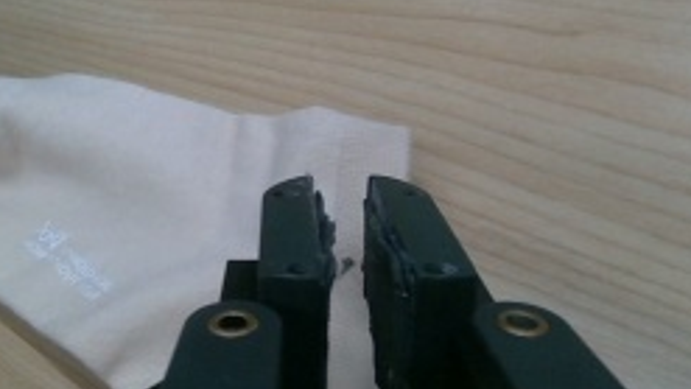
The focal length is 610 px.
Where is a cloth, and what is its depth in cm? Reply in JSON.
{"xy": [76, 183], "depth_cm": 17.8}
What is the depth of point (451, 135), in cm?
16.5
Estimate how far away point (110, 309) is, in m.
0.149
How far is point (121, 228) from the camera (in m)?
0.166
